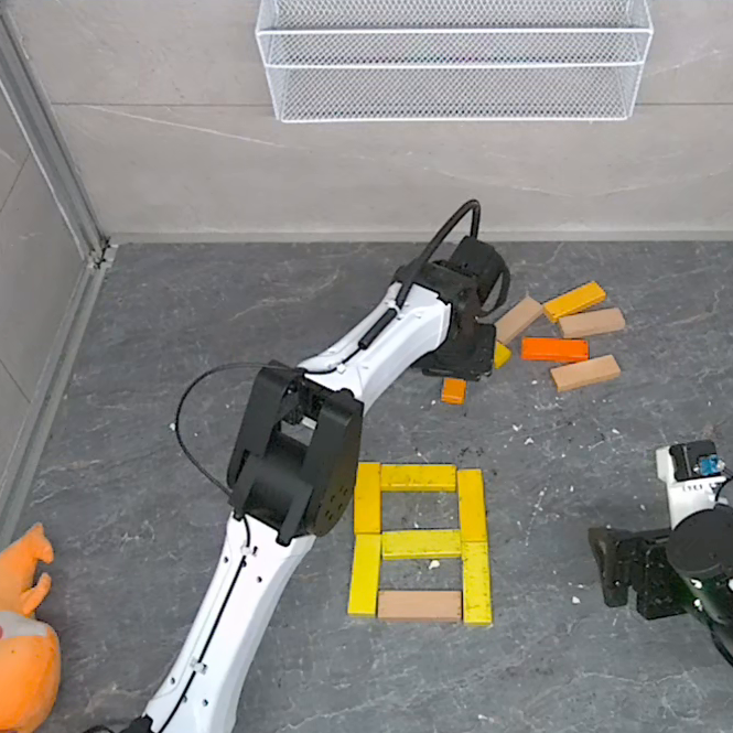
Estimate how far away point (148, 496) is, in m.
0.960
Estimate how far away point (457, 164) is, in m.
1.165
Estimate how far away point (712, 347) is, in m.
1.106
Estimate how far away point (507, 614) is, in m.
0.872
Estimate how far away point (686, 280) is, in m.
1.182
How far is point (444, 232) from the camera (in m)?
0.850
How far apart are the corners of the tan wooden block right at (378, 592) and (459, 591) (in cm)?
8.8
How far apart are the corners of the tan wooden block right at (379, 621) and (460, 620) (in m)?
0.087
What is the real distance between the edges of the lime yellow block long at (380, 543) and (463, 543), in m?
0.094
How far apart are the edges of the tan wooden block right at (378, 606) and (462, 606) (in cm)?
9.1
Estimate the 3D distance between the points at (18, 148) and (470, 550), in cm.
78.4
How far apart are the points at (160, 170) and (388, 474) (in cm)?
56.6
